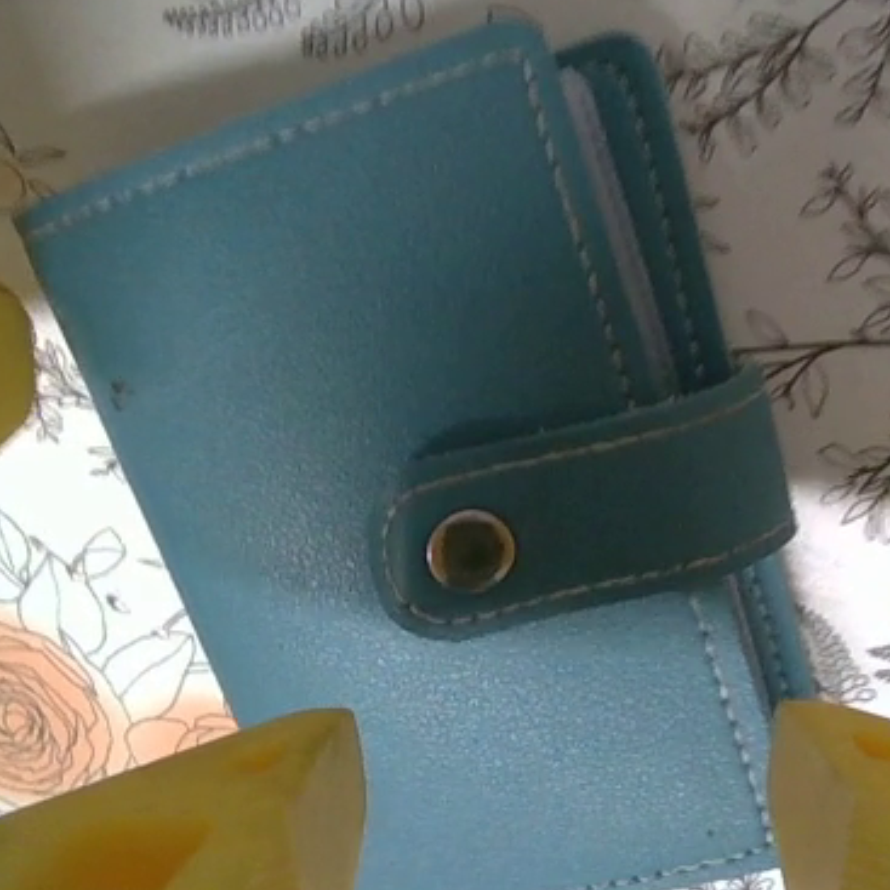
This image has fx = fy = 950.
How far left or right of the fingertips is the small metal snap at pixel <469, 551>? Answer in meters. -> Left: 0.010 m
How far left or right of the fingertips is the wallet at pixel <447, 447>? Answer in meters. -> Left: 0.013 m
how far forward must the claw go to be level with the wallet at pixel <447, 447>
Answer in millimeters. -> 26 mm
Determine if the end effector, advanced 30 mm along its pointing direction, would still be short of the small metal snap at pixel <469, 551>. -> No
